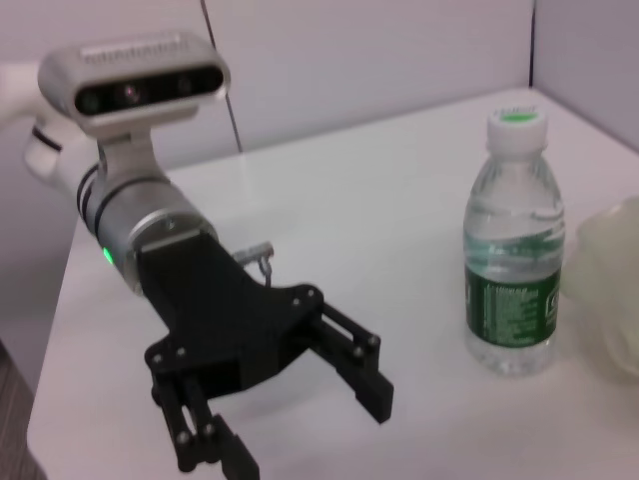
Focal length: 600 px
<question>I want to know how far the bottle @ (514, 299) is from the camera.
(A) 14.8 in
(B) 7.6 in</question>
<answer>(A)</answer>
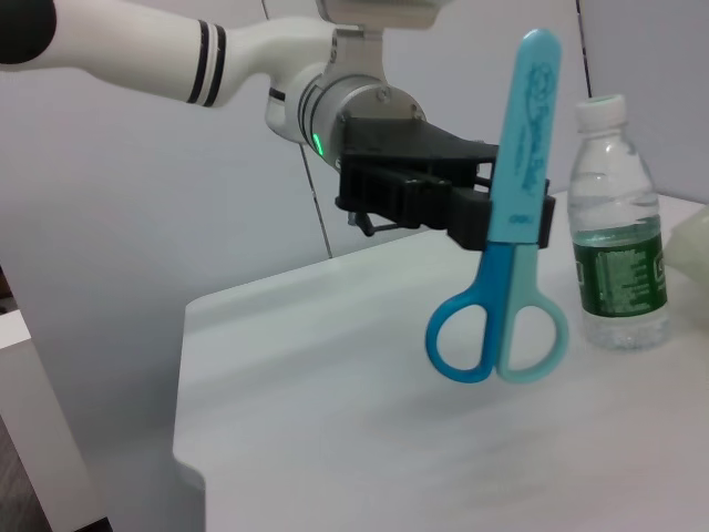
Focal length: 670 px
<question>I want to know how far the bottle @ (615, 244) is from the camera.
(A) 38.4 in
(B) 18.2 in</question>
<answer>(B)</answer>
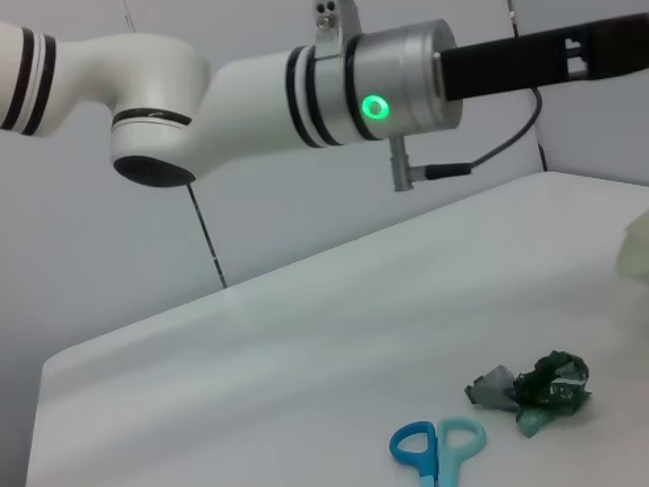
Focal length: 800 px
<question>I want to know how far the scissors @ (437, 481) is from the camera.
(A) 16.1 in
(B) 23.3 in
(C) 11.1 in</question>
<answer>(A)</answer>
